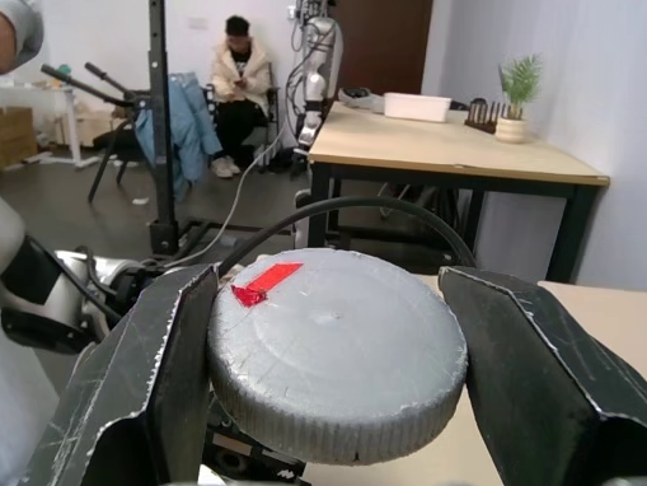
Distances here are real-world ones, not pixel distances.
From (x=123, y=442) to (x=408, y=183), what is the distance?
1.146 m

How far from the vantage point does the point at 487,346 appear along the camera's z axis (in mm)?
85

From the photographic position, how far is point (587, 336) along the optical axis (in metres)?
0.072

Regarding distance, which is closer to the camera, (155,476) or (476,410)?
(155,476)

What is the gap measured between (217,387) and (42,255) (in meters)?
0.339

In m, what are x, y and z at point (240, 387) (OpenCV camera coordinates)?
(-0.013, 0.023, 0.079)

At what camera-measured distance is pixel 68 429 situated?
2.31 inches

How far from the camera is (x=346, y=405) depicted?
7.5cm

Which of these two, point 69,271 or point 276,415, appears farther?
point 69,271

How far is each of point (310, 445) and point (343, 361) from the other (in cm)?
1.4

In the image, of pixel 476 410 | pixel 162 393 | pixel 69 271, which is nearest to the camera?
pixel 162 393

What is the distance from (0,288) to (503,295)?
36.4 centimetres

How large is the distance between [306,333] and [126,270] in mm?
368

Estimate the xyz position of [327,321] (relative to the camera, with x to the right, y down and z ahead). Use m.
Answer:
(0.001, 0.014, 0.091)

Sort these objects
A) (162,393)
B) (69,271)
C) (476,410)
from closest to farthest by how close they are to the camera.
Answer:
1. (162,393)
2. (476,410)
3. (69,271)

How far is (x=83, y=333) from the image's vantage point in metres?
0.388

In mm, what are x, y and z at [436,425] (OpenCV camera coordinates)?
(18, 29, 81)

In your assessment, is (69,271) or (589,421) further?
(69,271)

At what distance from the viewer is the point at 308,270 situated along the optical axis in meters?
0.104

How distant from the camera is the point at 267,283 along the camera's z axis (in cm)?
10.0

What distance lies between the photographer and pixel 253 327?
8.8cm

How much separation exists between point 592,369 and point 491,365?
19 mm

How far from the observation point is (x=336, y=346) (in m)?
0.086
